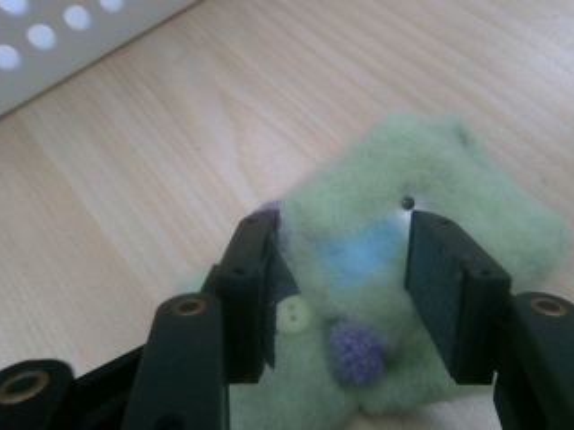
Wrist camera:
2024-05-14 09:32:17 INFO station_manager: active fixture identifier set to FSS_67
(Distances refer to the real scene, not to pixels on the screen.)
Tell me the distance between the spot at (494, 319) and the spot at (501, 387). It's about 0.012m.
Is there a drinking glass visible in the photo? No, there is not.
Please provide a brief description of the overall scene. A soft, fuzzy green item with a blue patch, a purple pom-pom and a pale button lies on a light wood-grain surface. Two black gripper fingers extend over it from the bottom of the view. Part of a pale panel with round holes is visible in the upper left corner.
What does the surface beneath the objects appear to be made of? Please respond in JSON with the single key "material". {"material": "wood or wood-effect laminate"}
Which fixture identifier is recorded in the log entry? The recorded fixture identifier is FSS_67.
